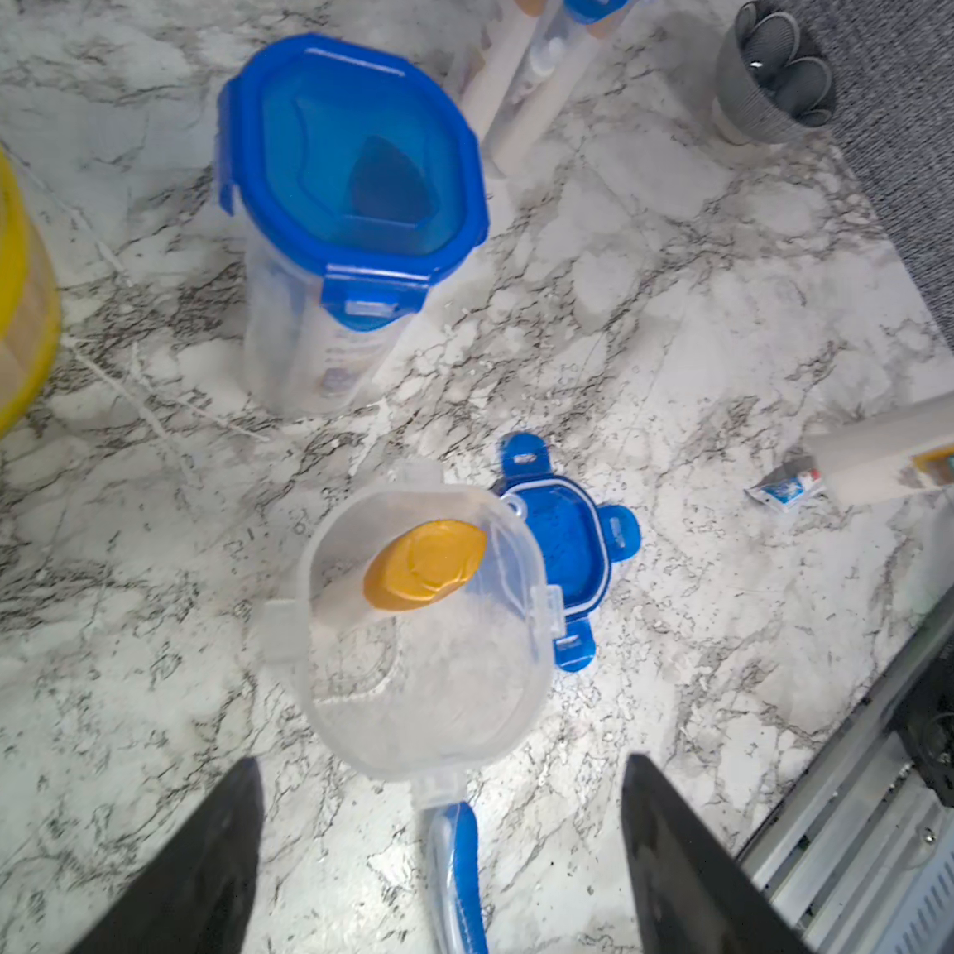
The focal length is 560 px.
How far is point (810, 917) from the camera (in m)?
0.34
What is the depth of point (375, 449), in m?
0.30
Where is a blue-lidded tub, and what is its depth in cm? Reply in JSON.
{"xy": [350, 180], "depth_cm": 17.1}
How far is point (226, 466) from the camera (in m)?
0.27
